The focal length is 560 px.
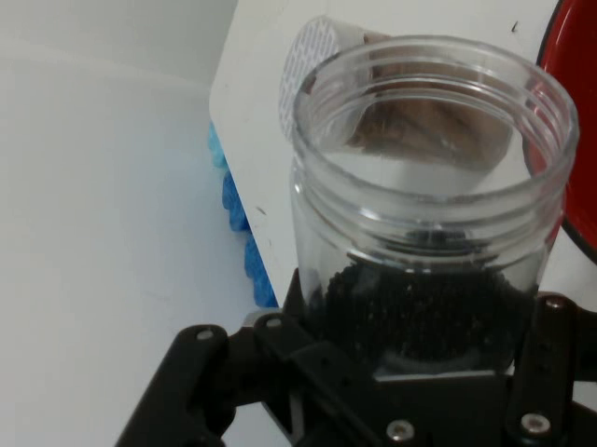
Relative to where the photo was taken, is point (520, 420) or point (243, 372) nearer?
point (520, 420)

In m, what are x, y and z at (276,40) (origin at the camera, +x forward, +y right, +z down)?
(0.620, -0.025, -0.200)

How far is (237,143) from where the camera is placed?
69.7 cm

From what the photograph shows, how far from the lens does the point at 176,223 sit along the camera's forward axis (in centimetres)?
80.9

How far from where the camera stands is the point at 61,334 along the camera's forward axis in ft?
2.015

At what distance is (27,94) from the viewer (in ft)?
2.818

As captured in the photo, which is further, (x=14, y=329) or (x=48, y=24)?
(x=48, y=24)

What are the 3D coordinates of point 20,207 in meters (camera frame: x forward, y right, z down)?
(0.716, -0.351, -0.020)

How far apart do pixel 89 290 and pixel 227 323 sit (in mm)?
168

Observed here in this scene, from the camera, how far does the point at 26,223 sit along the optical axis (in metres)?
0.704

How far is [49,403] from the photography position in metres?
0.558

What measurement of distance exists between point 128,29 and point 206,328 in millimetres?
888

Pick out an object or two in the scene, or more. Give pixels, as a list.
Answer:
- jar [429,204]

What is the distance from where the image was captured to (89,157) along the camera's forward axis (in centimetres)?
83.7

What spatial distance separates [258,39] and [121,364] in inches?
15.76

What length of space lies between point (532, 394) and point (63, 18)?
916mm

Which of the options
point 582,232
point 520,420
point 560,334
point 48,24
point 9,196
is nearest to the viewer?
point 520,420

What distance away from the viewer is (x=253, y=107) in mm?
661
